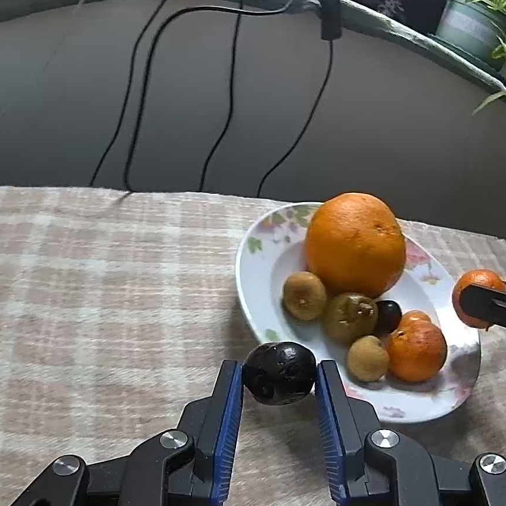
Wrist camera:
Q1. If you had to point to where the potted plant isn't, would you point right or left of centre? Answer in JSON.
A1. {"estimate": "left"}

Q2. Wedging a spacer between the small dark fruit at (x=280, y=374) and the potted plant, should it be placed just right or left of the small dark fruit at (x=280, y=374) in the image? Answer in JSON.
A2. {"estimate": "right"}

Q3. By the rule that equal-sized things look smaller with distance, which of two equal-sized objects at these positions would seem smallest, the potted plant or the small dark fruit at (x=280, y=374)? Answer in JSON.
A3. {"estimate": "the potted plant"}

Q4. If the photo is revealed on screen with a downward wipe, which of the small dark fruit at (x=280, y=374) or the potted plant shows up first? Answer in JSON.
A4. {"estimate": "the potted plant"}

